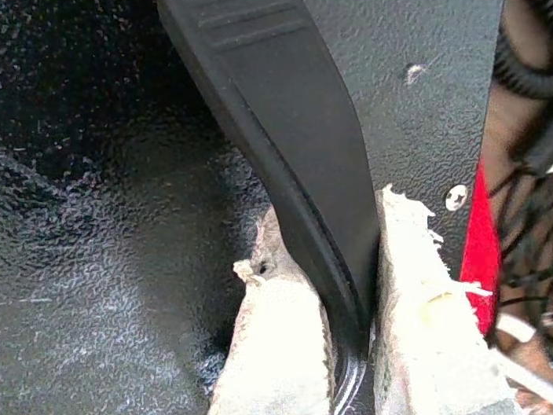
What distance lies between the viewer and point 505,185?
1.522 feet

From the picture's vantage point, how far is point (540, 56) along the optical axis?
17.09 inches

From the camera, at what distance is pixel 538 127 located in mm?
456

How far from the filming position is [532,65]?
0.435 m

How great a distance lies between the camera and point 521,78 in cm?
43.4
